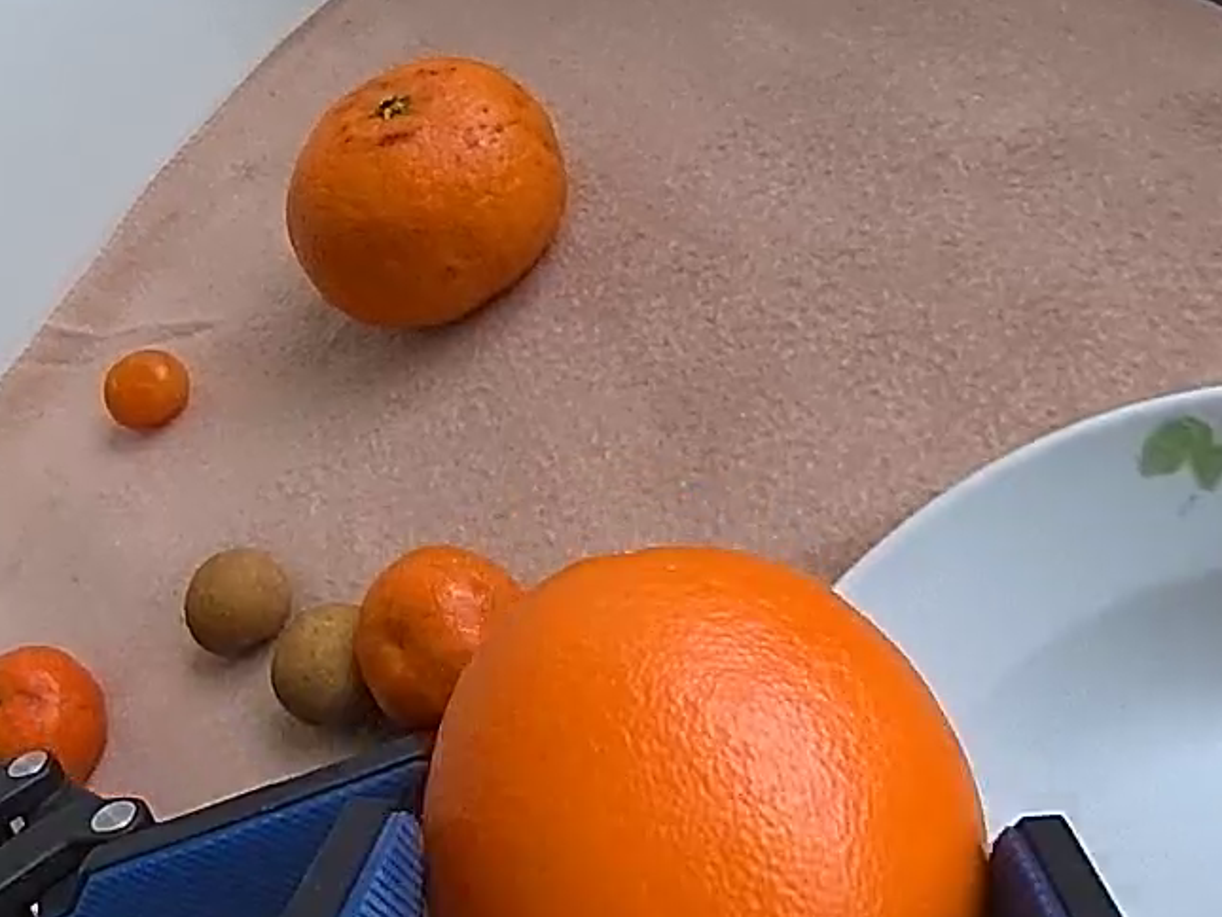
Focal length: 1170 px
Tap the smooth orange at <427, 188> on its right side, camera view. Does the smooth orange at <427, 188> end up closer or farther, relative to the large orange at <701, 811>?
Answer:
Farther.
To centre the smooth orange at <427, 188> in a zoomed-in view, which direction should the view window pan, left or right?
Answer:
Left.
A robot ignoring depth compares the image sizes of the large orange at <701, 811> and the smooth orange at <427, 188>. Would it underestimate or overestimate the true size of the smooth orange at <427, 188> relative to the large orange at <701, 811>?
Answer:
Underestimate.
